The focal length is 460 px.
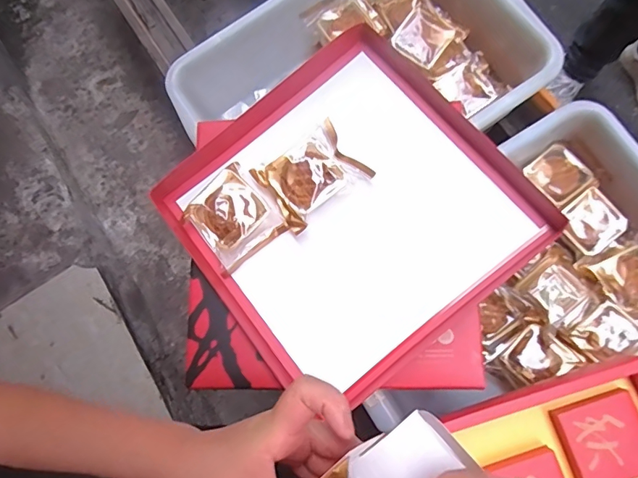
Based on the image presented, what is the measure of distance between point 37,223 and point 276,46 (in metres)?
0.79

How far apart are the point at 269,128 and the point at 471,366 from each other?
0.39 m

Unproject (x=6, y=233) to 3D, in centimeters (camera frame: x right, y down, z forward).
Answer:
(-80.8, -1.4, 119.5)

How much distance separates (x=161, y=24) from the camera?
95.9 cm

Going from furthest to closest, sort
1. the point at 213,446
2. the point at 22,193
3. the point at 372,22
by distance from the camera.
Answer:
the point at 22,193 → the point at 372,22 → the point at 213,446

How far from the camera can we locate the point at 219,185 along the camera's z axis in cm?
57.6

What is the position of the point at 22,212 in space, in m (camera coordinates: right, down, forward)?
(-0.763, -0.068, 1.189)

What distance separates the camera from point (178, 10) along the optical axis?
59.17 inches

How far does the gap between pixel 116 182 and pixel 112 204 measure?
0.226ft

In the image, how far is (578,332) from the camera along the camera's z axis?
64.6 centimetres

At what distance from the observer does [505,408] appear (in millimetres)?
502

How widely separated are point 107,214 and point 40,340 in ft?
1.30

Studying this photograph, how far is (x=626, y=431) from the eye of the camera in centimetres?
49.6

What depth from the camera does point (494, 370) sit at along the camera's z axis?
65.9cm

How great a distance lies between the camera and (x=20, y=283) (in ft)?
3.76

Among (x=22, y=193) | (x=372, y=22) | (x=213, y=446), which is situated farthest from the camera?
(x=22, y=193)

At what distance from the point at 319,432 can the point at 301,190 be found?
0.32 m

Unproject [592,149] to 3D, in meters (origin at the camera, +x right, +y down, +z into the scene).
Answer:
(0.405, -0.132, 0.681)

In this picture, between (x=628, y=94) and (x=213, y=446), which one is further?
(x=628, y=94)

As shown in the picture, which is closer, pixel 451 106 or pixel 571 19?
pixel 451 106

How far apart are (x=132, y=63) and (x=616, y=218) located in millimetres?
1355

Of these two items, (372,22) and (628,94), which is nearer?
(372,22)

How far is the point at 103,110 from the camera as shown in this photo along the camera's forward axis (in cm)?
141.4
